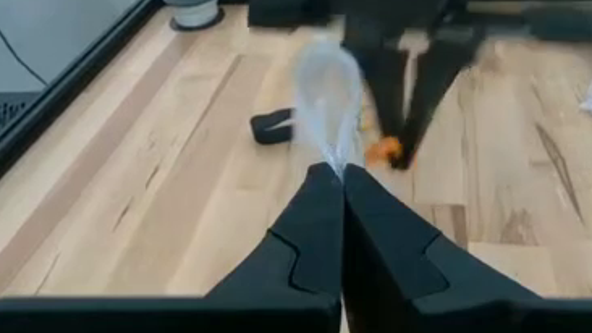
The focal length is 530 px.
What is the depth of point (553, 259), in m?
0.305
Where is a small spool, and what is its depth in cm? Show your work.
Position in the image: (193, 0)
Edge pixels: (171, 10), (218, 3)
Size in the image = √((218 - 171)² + (10 - 3)²) = 48 px
Actual size ≈ 5.4 cm
Distance from the camera = focal length · actual size / size in the image = 530 · 5.4 / 48 = 59.6 cm
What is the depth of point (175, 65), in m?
0.548
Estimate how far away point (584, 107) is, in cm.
41.7
